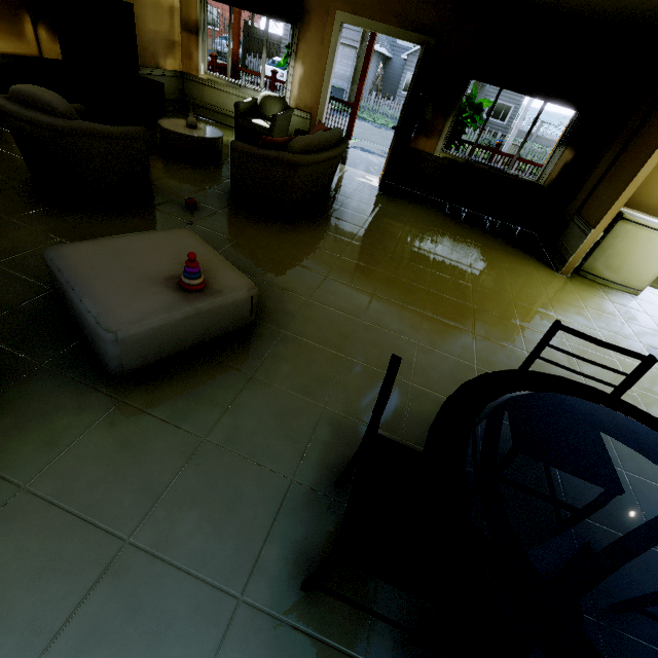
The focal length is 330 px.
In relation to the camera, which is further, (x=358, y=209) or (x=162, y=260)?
(x=358, y=209)

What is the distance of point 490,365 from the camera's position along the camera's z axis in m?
2.75

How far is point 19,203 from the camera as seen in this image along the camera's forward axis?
2.93 meters

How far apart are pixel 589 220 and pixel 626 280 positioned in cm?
108

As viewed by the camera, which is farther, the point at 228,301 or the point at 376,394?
the point at 376,394

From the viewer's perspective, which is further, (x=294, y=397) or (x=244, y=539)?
(x=294, y=397)

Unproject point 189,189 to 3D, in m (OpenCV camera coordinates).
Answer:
(-1.71, -1.71, 4.04)

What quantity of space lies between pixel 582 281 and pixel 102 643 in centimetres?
615

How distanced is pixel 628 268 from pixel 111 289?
20.7 ft

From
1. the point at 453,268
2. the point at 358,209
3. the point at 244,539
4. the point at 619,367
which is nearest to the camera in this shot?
the point at 244,539

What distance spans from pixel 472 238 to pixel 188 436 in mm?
5032

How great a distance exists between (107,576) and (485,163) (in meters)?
7.24

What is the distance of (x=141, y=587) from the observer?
1.21m

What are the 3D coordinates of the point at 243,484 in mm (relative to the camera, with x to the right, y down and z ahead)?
(-408, 740, 1563)

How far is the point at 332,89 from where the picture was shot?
23234 millimetres

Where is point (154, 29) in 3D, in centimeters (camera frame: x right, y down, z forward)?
(-310, -534, 586)

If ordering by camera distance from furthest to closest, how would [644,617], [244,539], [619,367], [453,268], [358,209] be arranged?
[358,209] → [453,268] → [619,367] → [644,617] → [244,539]

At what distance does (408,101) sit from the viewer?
16.7 feet

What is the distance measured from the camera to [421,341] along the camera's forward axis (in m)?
2.77

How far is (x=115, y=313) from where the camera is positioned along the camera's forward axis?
1678mm

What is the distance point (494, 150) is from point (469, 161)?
2.18 m

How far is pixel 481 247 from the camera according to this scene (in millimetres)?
4973

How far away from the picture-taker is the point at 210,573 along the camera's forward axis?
1284mm
